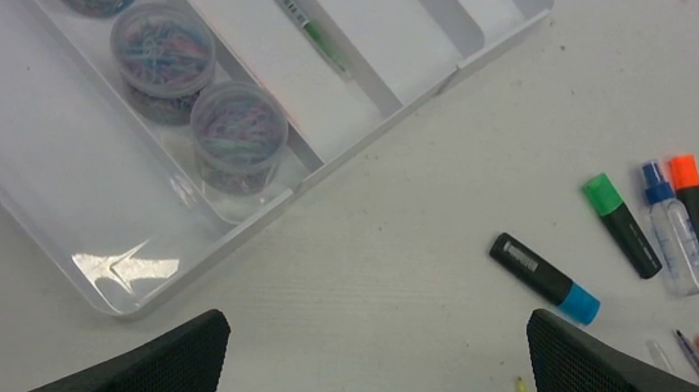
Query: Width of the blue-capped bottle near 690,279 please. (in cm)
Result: 3.2
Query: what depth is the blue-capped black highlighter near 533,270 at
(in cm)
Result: 41.3
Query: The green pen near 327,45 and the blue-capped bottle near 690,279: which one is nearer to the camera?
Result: green pen
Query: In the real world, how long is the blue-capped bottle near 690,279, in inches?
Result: 5.1
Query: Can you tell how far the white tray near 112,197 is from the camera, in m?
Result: 0.331
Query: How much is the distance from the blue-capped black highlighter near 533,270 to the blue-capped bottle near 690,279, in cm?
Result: 16.2
